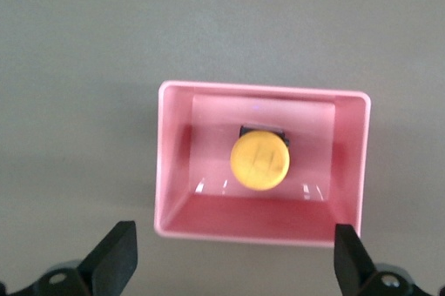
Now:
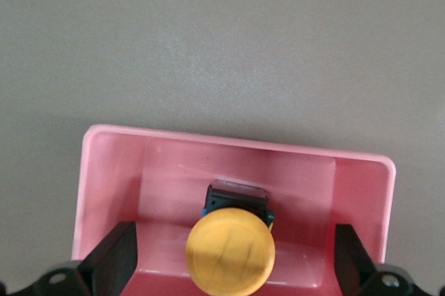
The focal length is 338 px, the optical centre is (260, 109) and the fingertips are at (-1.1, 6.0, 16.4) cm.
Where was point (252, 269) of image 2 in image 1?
[274, 168]
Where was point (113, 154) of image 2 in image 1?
[175, 103]
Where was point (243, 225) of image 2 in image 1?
[267, 140]
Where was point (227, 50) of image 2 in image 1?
[248, 26]
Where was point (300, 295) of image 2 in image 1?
[312, 205]
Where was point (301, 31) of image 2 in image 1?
[304, 8]
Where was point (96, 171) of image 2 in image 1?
[167, 113]
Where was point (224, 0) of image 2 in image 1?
out of view
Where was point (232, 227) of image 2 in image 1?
[260, 142]
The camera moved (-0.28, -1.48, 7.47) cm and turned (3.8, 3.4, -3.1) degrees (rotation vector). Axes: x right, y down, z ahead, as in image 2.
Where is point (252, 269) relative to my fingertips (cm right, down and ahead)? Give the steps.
Match in image 1: (274, 168)
Lens distortion: small
Corrected for the turn = (274, 168) rotated by (-3.8, -3.4, 3.1) degrees = (250, 192)
Parallax in y = 192 - 269 = -77 px
Pixels from centre = 192 - 109 = 83 px
Depth = (focal length * move down - pixels from centre * move ahead) / parallax = (338 * (-1.48) - 83 * 7.47) / (-77) = (-500.24 - 620.01) / (-77) = -1120.25 / (-77) = 14.5 cm
Right of the camera = (x - centre x) * depth / focal length = (252 - 260) * 14.5 / 338 = -0.3 cm
Down from the camera = (y - centre y) * depth / focal length = (269 - 109) * 14.5 / 338 = 6.9 cm
Offset = (right, down, depth) - fingertips = (-0.3, 6.9, 14.5) - (-1.1, 6.0, 16.4) = (0.8, 0.9, -1.9) cm
Would the fingertips close on that exact spot? yes
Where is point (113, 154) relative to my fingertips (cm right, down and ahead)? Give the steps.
Match in image 1: (175, 103)
Lens distortion: small
Corrected for the turn = (175, 103) rotated by (-3.8, -3.4, 3.1) degrees = (153, 120)
Parallax in x = 153 - 113 = 40 px
Pixels from centre = 153 - 260 = -107 px
Depth = (focal length * move right - pixels from centre * move ahead) / parallax = (338 * (-0.28) - (-107) * 7.47) / 40 = (-94.64 - (-799.29)) / 40 = 704.65 / 40 = 17.6 cm
Right of the camera = (x - centre x) * depth / focal length = (113 - 260) * 17.6 / 338 = -7.7 cm
Down from the camera = (y - centre y) * depth / focal length = (154 - 109) * 17.6 / 338 = 2.3 cm
Offset = (right, down, depth) - fingertips = (-7.7, 2.3, 17.6) - (-1.1, 6.0, 16.4) = (-6.6, -3.7, 1.2) cm
Would the fingertips close on that exact spot? no
